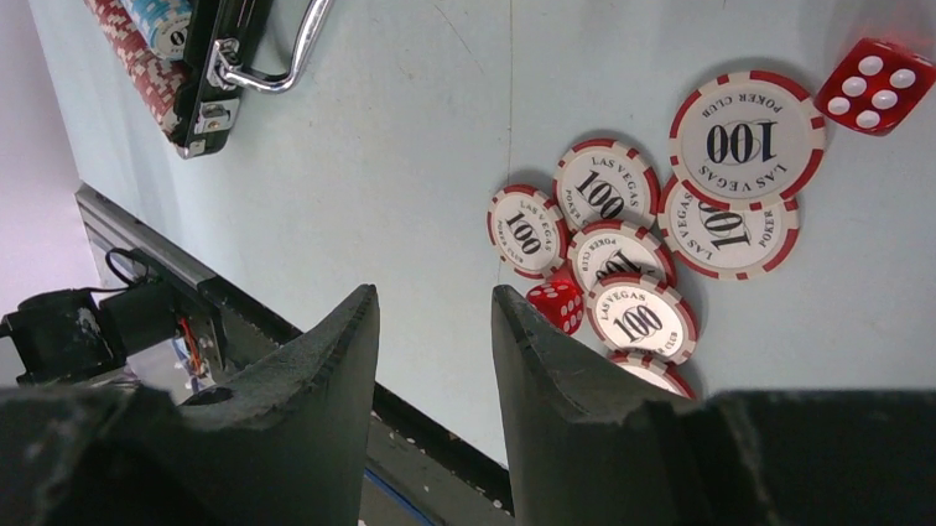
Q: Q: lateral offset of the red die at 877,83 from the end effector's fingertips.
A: right 10.0 centimeters
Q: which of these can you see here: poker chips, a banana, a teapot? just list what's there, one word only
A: chips
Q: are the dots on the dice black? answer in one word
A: white
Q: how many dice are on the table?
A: two dice
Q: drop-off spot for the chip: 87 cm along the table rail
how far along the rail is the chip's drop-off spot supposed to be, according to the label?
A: the label puts the drop-off spot at 87 cm along the table rail.
